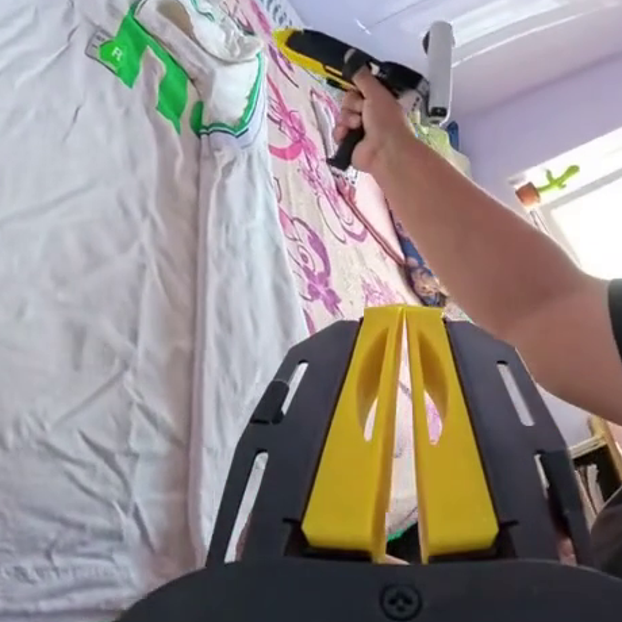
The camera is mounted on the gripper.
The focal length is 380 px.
Operator: Between the surface at 548,103 and the surface at 146,208, which is further from where the shot was taken?
Robot: surface at 548,103
Operator: Between the surface at 598,210 and the surface at 479,415, which is further from where the shot was taken?
Robot: surface at 598,210
Operator: Between the surface at 233,345 and the surface at 538,211, which is further from where the shot was taken?
Robot: surface at 538,211
Operator: From the surface at 548,103, how far is the surface at 108,153 (cm)?
Robot: 234.2
Operator: How far is the surface at 108,153 from where the picture was taken (cm)?
Robot: 23.1
Operator: How far does the surface at 233,345 sit from the surface at 146,208 (cm)?
Robot: 11.0
